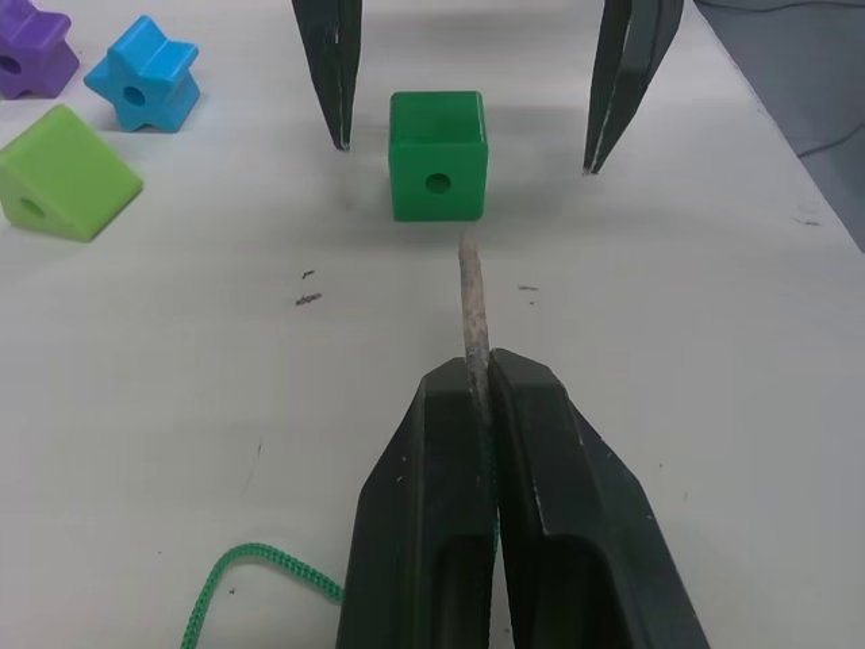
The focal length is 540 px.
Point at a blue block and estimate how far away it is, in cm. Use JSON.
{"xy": [142, 88], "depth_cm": 19.0}
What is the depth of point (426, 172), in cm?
15.6
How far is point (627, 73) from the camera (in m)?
0.14
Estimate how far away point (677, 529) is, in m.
0.11
